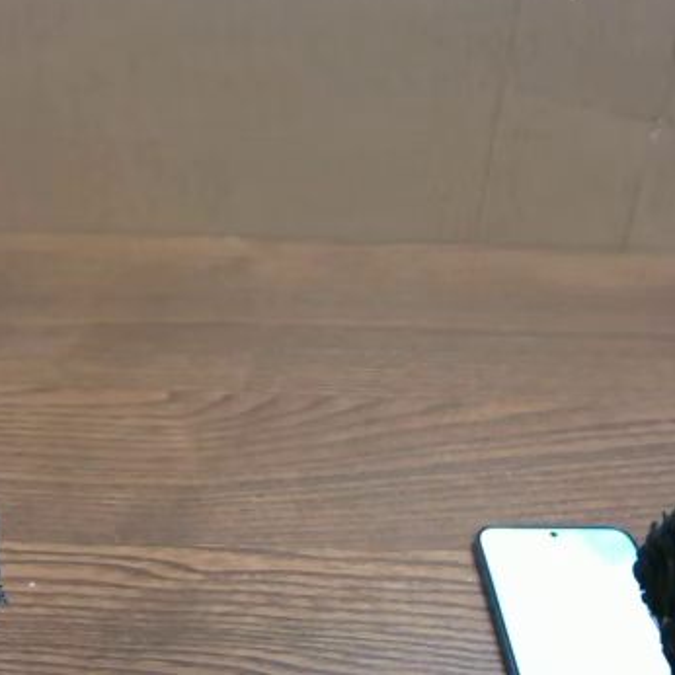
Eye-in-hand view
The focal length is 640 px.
From where the fingers are now, what move reaches the phone? Give all three directions. Use a full sentence.
Answer: Your fingertips get to the phone if you move the hand 11.6 centimetres to the right, 15.9 centimetres down and 11.2 centimetres forward.
